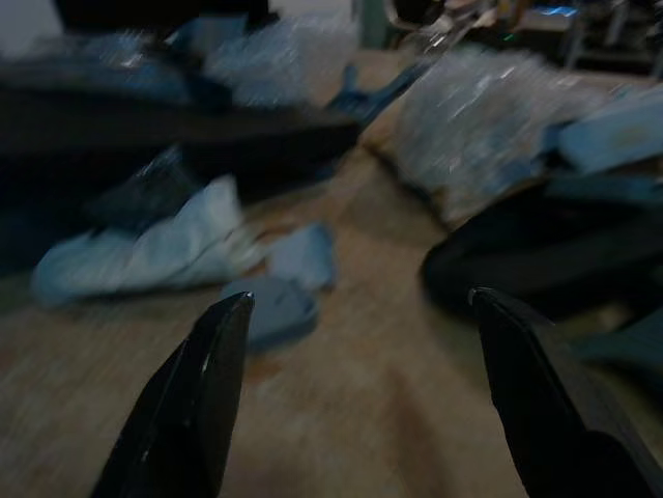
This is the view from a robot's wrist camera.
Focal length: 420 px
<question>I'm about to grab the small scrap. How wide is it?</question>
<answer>I'd say 1.3 inches.</answer>
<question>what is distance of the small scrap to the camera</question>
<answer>Approximately 7.7 inches.</answer>
